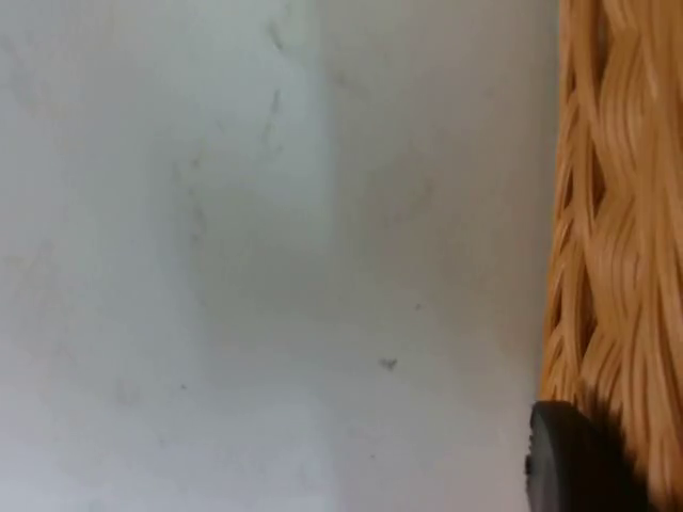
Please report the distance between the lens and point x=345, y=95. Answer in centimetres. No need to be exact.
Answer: roughly 14cm
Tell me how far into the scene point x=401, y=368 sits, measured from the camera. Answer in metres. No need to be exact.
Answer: roughly 0.16m
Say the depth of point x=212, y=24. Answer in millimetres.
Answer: roughly 136mm
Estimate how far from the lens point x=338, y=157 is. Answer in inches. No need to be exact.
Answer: roughly 6in
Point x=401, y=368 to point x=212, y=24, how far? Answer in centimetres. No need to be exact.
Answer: roughly 9cm
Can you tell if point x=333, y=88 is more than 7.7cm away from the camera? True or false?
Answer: true
